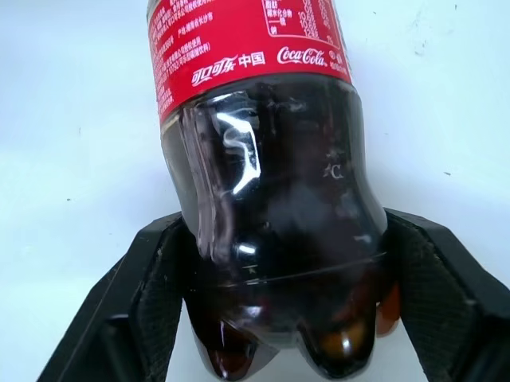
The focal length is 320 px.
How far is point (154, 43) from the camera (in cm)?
8.5
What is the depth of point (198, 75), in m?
0.074
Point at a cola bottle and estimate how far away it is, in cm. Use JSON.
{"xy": [259, 103], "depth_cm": 7.0}
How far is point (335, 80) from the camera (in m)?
0.078
